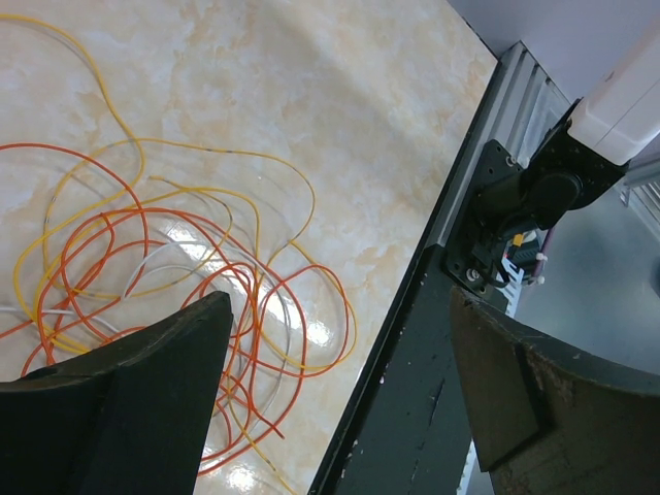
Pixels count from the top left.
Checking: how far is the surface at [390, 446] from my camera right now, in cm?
32.9 cm
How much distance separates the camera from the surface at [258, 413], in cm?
28.4 cm
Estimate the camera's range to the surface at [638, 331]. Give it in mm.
582 mm
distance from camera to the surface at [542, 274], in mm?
491 mm
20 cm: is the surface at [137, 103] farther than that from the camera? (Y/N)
Y
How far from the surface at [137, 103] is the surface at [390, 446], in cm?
32.8 cm
